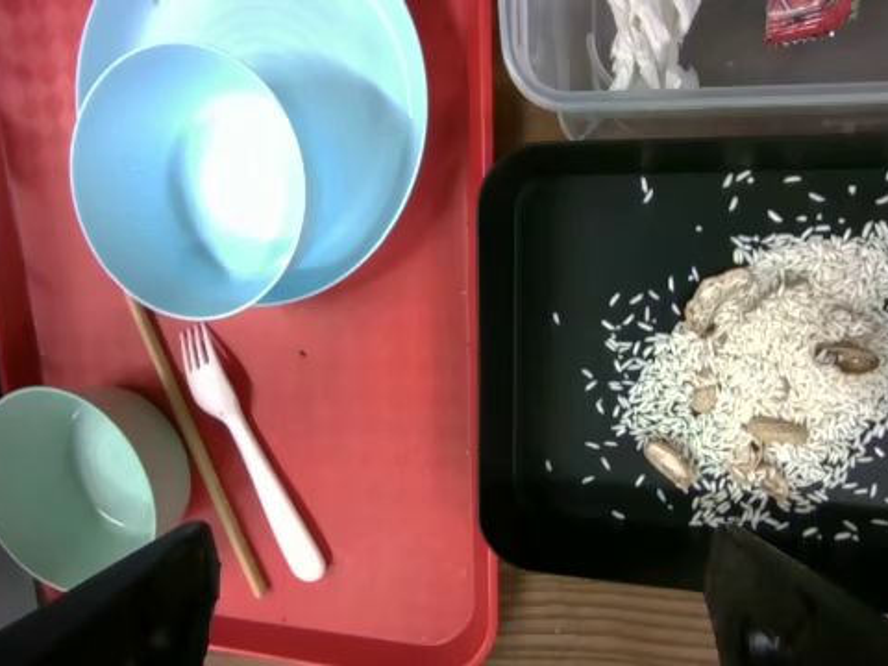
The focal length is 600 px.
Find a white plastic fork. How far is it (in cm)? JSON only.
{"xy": [209, 382], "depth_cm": 32.4}
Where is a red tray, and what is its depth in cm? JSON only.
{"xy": [357, 357], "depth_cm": 31.2}
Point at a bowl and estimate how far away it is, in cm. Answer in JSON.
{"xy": [82, 472], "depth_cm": 36.6}
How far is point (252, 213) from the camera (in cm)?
30.6
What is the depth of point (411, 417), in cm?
31.2
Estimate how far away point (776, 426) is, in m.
0.263
